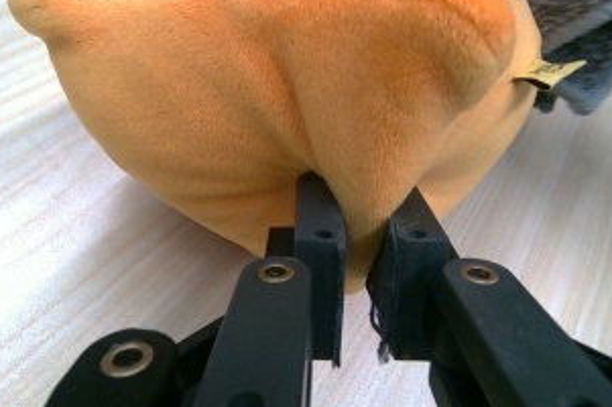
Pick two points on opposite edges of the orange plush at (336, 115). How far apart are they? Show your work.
Physical size ~ 10.7 cm
Endpoints: (78, 115), (527, 115)
Size in pixels = 527 - 78 = 449 px
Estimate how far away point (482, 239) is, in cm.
19.7
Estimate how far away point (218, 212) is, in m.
0.112
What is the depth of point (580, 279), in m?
0.201
